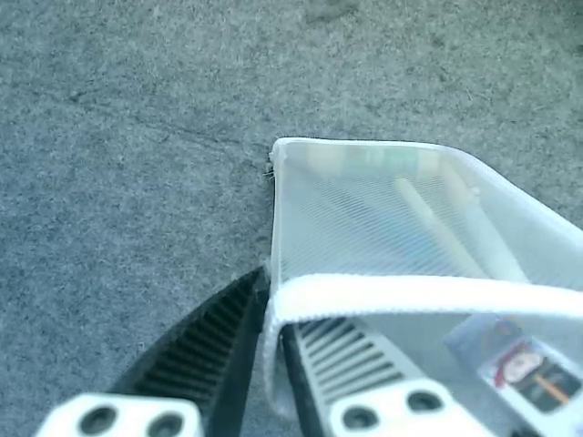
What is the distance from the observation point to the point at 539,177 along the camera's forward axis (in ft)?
0.911

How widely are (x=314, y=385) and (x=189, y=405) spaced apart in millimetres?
25

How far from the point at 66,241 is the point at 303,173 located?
169 mm

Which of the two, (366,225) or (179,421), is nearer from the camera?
(179,421)

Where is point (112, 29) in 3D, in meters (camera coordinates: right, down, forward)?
(-0.125, -0.134, 0.292)

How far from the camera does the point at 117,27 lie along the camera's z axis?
0.959ft

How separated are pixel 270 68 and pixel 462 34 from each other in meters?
0.135

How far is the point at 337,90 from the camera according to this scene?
28.5 centimetres

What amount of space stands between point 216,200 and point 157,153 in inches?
2.08

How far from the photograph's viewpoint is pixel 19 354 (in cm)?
27.8

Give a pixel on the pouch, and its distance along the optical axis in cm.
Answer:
[383, 228], 24.9 cm

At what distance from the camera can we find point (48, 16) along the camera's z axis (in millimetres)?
294

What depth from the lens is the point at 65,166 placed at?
11.27 inches

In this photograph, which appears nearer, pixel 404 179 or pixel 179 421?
pixel 179 421

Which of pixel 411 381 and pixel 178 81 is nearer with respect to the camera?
pixel 411 381

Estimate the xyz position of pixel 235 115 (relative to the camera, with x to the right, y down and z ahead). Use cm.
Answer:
(-3.8, -7.2, 28.6)

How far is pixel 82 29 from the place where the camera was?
0.961 ft

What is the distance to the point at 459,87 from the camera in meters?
0.283
